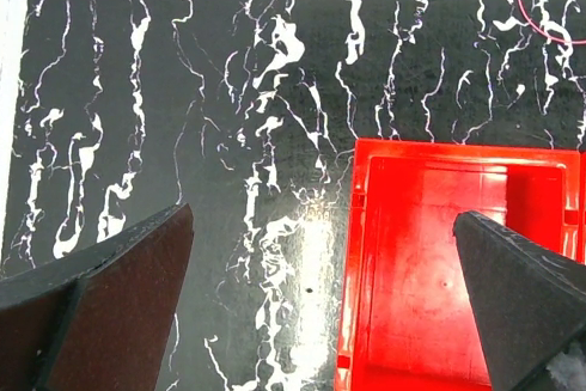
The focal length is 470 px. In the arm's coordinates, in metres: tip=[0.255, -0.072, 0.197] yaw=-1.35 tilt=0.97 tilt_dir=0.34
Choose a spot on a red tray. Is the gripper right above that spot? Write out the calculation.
Red tray: at (413, 372)
Where the gripper would land: (359, 212)
Error right in the image ~ 0.030 m
Error up in the image ~ -0.111 m
Image right, in the arm's axes = (cos(yaw), sin(yaw)) = (cos(-1.35), sin(-1.35)) = (0.219, -0.976)
Image up, in the arm's axes = (-sin(yaw), cos(yaw)) = (0.976, 0.219)
Move = error right * image right + error up * image up = 0.030 * (0.219, -0.976) + (-0.111) * (0.976, 0.219) = (-0.102, -0.054) m
New position = tip + move = (0.255, -0.072) + (-0.102, -0.054) = (0.153, -0.126) m
Length of the move = sqrt((-0.102)**2 + (-0.054)**2) = 0.115 m
Lined up (within 0.02 m)? 0.115 >= 0.02, so no
